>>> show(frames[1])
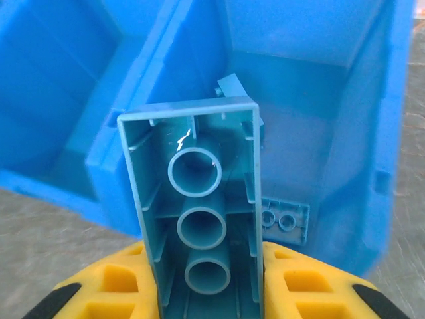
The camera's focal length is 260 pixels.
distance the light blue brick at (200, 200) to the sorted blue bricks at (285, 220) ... 151 mm.
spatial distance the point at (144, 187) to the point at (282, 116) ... 216 mm.
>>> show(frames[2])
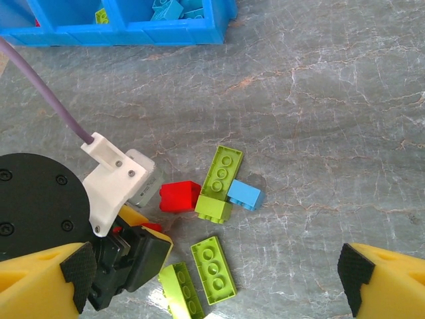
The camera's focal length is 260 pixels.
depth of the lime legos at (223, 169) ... 313 mm.
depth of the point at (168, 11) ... 357 mm.
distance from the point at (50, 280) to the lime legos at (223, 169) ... 250 mm.
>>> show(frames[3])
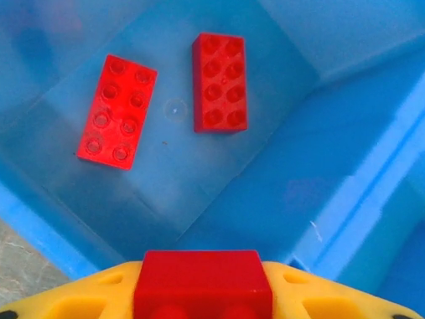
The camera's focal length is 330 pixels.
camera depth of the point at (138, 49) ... 217 mm.
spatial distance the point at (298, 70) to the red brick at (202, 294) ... 225 mm.
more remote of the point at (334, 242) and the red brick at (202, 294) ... The point at (334, 242).
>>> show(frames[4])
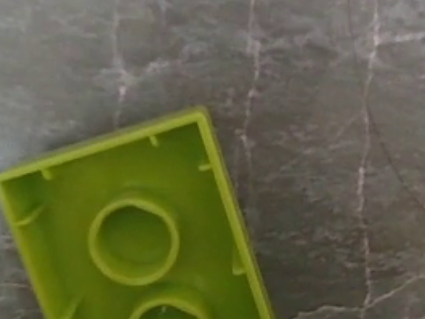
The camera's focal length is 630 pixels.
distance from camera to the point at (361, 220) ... 103 mm.
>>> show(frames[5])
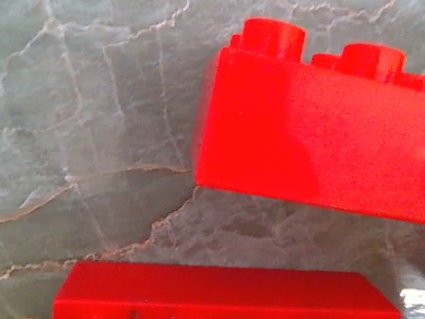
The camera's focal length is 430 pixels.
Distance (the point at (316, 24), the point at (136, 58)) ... 37 mm.
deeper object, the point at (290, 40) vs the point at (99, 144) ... The point at (99, 144).
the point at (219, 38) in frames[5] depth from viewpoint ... 87 mm.
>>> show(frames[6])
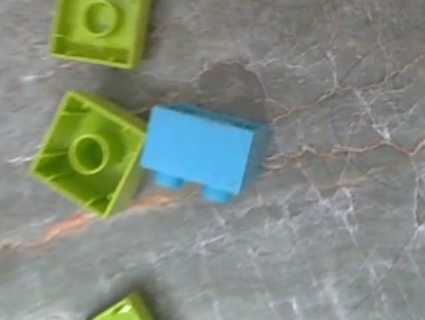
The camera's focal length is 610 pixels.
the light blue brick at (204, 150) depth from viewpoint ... 183 mm.
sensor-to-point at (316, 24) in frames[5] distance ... 88 mm.
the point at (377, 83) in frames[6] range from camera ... 199 mm.
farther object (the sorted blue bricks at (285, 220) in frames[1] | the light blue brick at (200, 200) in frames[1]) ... The sorted blue bricks.
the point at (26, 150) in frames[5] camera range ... 87 mm.
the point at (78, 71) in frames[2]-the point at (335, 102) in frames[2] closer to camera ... The point at (335, 102) in frames[2].
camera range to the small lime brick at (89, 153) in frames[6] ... 209 mm.
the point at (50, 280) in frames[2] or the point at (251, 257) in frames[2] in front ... The point at (50, 280) in frames[2].
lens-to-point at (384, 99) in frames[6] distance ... 199 mm.
